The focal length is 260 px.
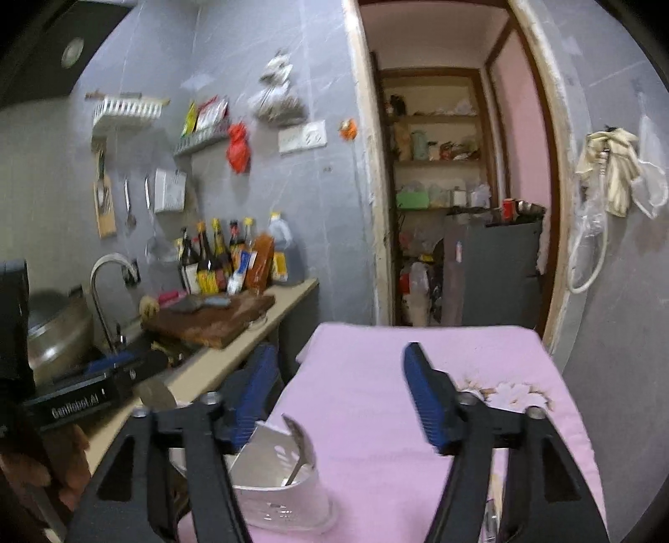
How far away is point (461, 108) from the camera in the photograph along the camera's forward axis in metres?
1.514

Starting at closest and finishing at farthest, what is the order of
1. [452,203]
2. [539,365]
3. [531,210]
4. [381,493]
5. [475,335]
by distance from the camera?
[381,493]
[539,365]
[475,335]
[531,210]
[452,203]

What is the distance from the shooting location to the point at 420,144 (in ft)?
5.732

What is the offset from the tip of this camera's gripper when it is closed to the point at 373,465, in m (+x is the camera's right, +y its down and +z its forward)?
(0.044, 0.185, 0.122)

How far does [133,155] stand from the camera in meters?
0.622

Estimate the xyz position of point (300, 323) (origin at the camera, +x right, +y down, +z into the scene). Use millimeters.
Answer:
(-140, 164, 1009)

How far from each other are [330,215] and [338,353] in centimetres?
50.9

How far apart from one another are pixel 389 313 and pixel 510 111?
5.157 ft

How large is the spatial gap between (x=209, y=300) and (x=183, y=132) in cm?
68.5

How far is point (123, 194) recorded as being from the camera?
618 mm

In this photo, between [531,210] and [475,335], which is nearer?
[475,335]

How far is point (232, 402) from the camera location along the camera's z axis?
0.255ft

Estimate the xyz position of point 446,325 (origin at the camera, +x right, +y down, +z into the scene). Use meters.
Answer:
(0.703, 0.278, 1.515)

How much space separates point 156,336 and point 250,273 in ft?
1.266

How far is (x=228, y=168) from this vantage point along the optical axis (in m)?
0.878

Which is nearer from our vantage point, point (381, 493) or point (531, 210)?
point (381, 493)

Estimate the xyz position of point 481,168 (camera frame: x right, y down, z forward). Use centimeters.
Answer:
(118.6, -93.0, 170.7)

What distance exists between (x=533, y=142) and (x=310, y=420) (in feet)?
5.285

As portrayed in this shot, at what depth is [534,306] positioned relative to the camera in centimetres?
105.9

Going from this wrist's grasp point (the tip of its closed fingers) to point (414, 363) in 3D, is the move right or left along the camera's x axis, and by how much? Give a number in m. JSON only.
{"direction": "right", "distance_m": 0.033}

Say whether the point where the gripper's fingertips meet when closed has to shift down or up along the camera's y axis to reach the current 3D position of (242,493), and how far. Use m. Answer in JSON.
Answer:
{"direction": "down", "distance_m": 0.122}

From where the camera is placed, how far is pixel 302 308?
0.983m

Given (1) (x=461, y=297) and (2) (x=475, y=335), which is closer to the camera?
(2) (x=475, y=335)

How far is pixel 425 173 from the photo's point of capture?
6.163 ft

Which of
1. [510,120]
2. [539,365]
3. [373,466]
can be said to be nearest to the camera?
[373,466]

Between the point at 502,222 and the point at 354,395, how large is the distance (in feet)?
3.789

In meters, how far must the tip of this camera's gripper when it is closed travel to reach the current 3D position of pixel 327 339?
0.398
